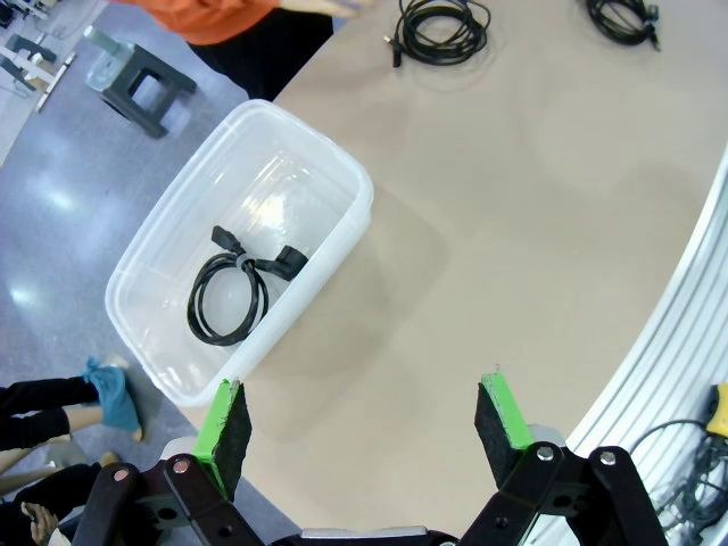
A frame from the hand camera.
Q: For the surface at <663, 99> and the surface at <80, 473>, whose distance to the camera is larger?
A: The surface at <80, 473> sits farther back.
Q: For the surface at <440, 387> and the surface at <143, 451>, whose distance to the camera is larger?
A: The surface at <143, 451> sits farther back.
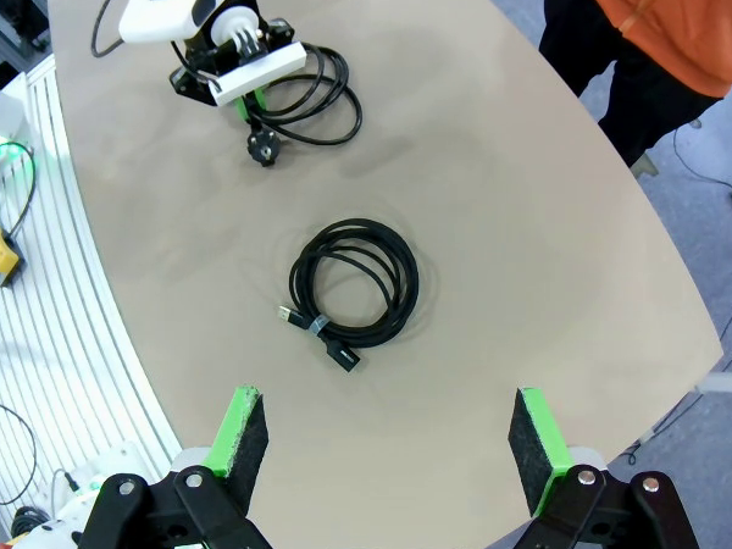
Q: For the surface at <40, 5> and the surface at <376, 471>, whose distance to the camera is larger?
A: The surface at <40, 5> sits farther back.
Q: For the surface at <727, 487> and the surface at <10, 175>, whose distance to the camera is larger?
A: The surface at <727, 487> sits farther back.
